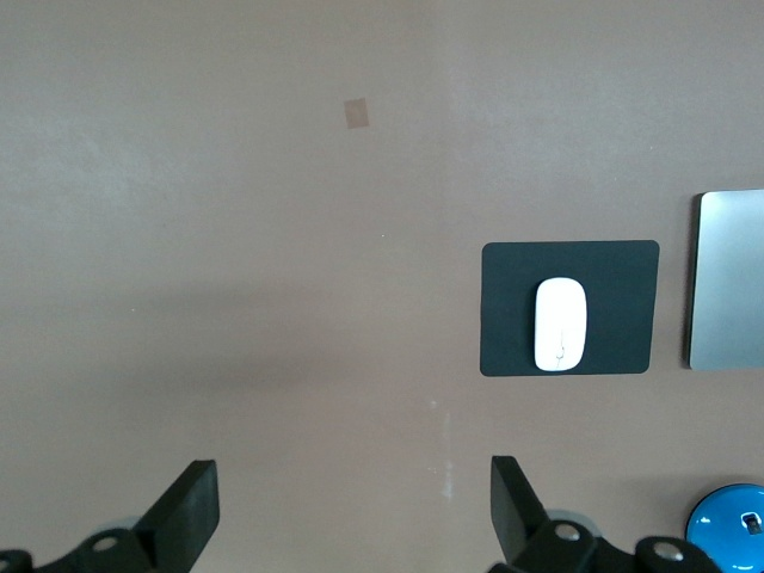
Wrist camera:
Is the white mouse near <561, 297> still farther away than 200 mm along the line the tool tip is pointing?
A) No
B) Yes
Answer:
B
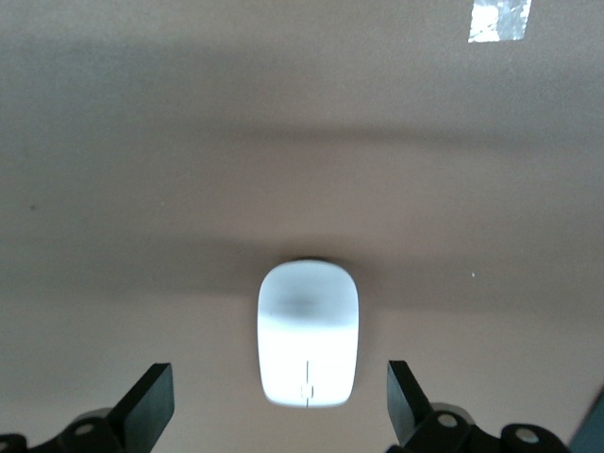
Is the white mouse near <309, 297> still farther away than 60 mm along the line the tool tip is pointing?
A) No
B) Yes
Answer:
A
